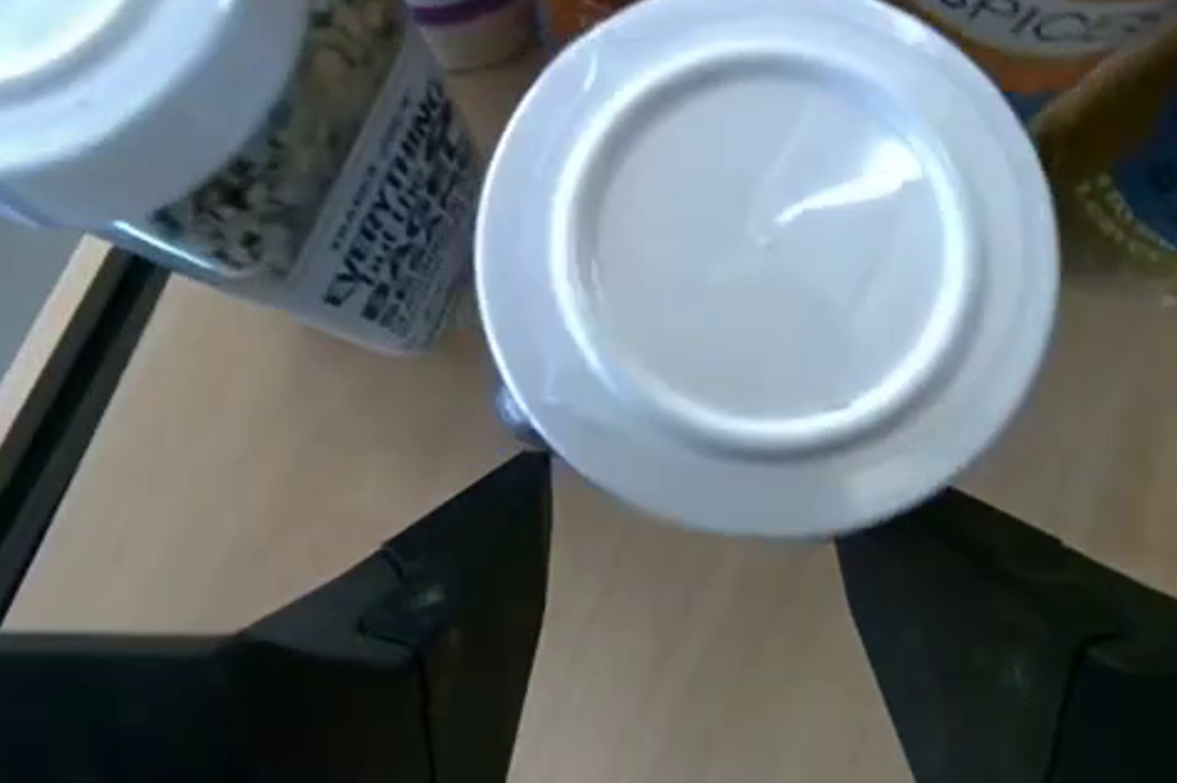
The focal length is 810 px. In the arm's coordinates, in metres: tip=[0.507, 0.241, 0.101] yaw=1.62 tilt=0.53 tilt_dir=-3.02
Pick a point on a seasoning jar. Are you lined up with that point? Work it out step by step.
Seasoning jar: at (182, 92)
Spot straight below the gripper: (685, 486)
Offset right in the image ≈ -0.042 m
Offset up in the image ≈ 0.031 m
Image right, in the arm's axes = (cos(yaw), sin(yaw)) = (cos(1.62), sin(1.62)) = (-0.049, 0.999)
Image up, in the arm's axes = (-sin(yaw), cos(yaw)) = (-0.999, -0.049)
Move = offset right · image right + offset up · image up = -0.042 · (-0.049, 0.999) + 0.031 · (-0.999, -0.049) = (-0.029, -0.043) m
Target = tip + move = (0.507, 0.241) + (-0.029, -0.043) = (0.478, 0.198) m
Length of the move = √((-0.029)² + (-0.043)²) = 0.052 m
Lined up (within 0.02 m)? 0.052 ≥ 0.02, so no
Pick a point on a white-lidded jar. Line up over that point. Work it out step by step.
White-lidded jar: at (764, 266)
Spot straight below the gripper: (685, 486)
Offset right in the image ≈ 0.004 m
Offset up in the image ≈ 0.015 m
Image right, in the arm's axes = (cos(yaw), sin(yaw)) = (cos(1.62), sin(1.62)) = (-0.049, 0.999)
Image up, in the arm's axes = (-sin(yaw), cos(yaw)) = (-0.999, -0.049)
Move = offset right · image right + offset up · image up = 0.004 · (-0.049, 0.999) + 0.015 · (-0.999, -0.049) = (-0.015, 0.003) m
Target = tip + move = (0.507, 0.241) + (-0.015, 0.003) = (0.492, 0.244) m
Length of the move = √((-0.015)² + 0.003²) = 0.015 m
Lined up already (within 0.02 m)? 0.015 < 0.02, so yes
